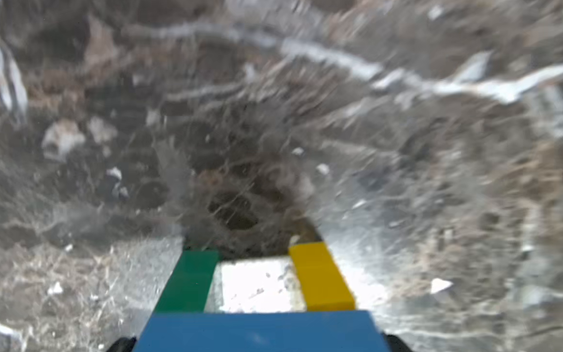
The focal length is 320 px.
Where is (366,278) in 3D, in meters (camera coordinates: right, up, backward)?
(0.035, -0.040, -0.143)

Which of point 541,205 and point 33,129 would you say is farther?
point 541,205

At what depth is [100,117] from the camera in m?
0.116

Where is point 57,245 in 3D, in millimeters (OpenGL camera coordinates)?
(-91, -26, -124)

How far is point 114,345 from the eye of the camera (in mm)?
84

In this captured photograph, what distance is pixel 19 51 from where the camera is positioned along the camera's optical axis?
108mm

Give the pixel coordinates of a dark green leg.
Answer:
(190,281)

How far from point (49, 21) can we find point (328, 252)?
0.129m

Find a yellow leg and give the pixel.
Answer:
(321,278)

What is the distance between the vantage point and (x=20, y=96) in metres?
0.111

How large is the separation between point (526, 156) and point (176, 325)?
0.143 m

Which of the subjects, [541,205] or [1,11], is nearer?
[1,11]

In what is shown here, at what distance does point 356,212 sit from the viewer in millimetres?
136

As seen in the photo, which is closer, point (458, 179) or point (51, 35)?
point (51, 35)

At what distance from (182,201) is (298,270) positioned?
0.051 m

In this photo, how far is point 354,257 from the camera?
14.0 centimetres

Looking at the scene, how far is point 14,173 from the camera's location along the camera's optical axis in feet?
0.382

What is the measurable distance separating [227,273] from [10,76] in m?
0.108

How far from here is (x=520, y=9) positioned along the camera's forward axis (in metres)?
0.126
